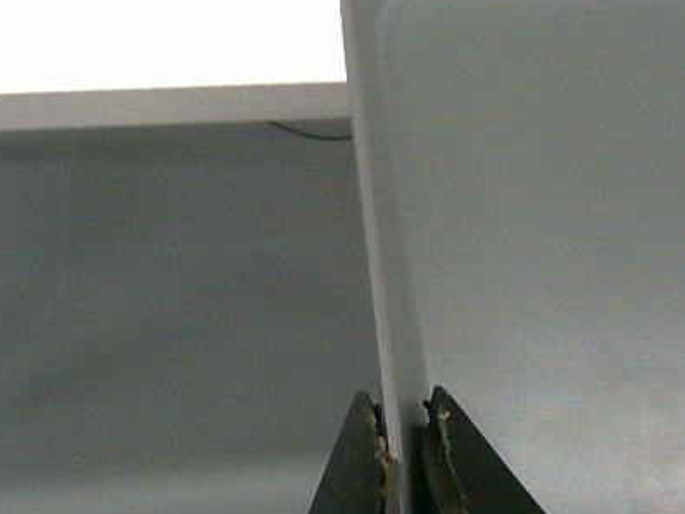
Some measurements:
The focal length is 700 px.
The estimated depth of the surface at column 622, row 102 from the camera is 13.9 cm.
Of the surface at column 354, row 476 and the surface at column 608, row 133, the one nearer the lens is the surface at column 354, row 476.
The camera sees the surface at column 675, row 470 at a depth of 10.5 cm.
The scene depth at the surface at column 568, row 173 is 12.9 cm.
